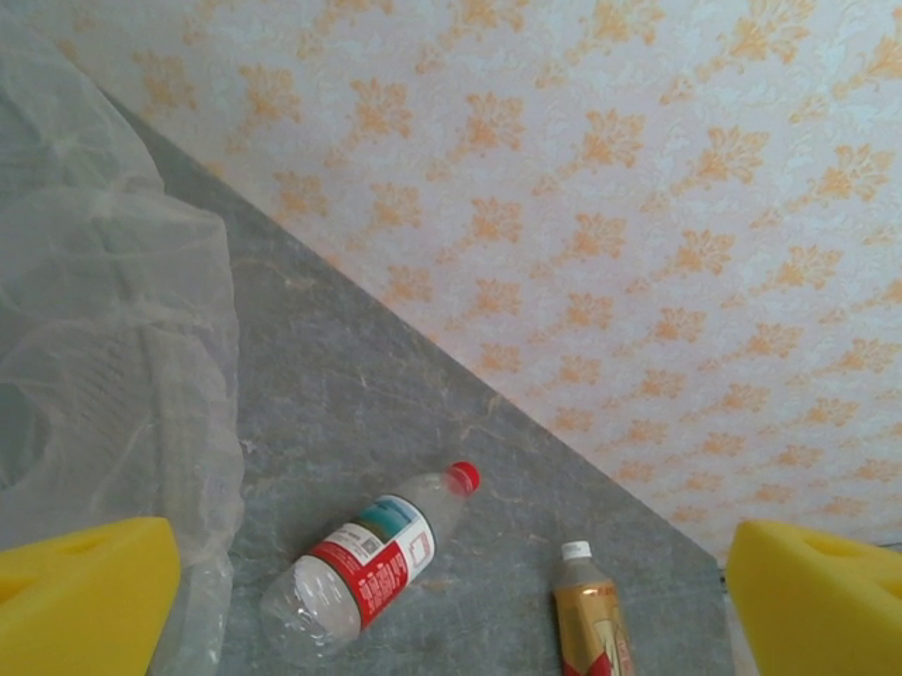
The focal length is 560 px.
teleop here, will the small bottle at x=343, y=583 fit between the pads at 11 centimeters open?
yes
Which is the closer of the two, the white cap at x=574, y=549 or the small bottle at x=343, y=583?
the small bottle
Longest side of the small bottle at x=343, y=583 — how long?
roughly 22.5 centimeters
